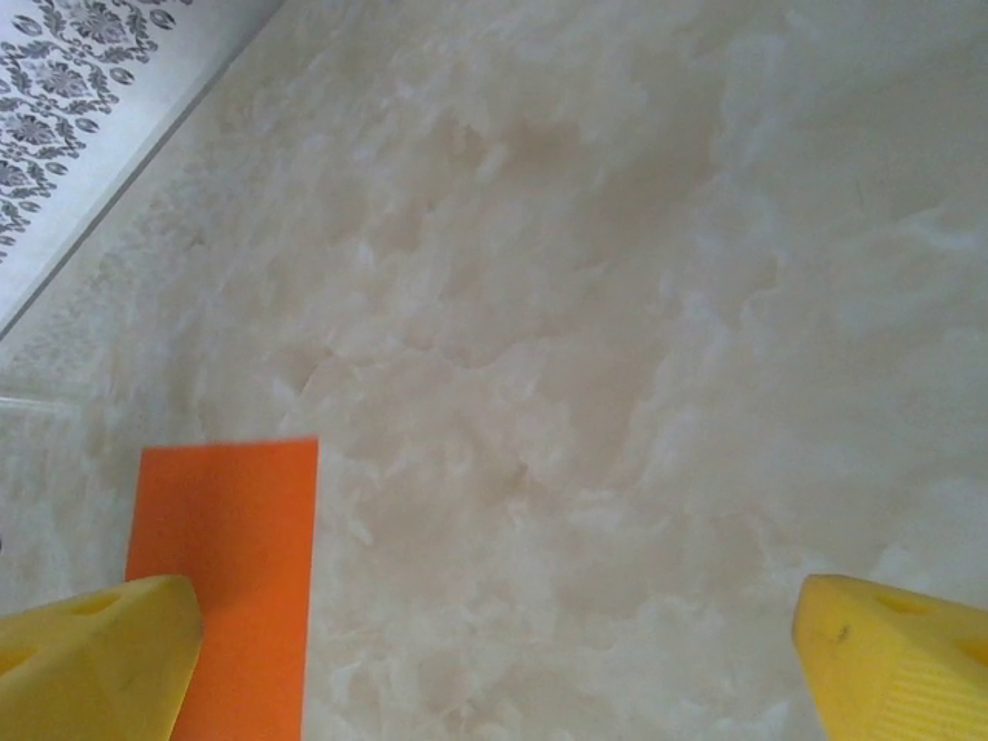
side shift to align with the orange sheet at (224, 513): Left 15.0 cm.
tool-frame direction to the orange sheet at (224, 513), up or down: Down.
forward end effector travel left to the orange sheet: 20.3 cm.
